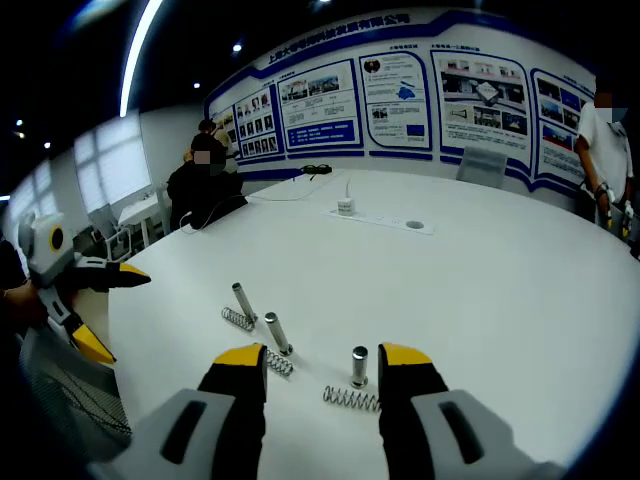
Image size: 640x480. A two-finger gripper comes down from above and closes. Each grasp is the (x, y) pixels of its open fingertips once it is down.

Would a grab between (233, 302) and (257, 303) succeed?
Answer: Yes

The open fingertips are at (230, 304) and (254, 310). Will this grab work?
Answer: Yes

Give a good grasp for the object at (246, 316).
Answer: [[233, 301], [257, 307]]

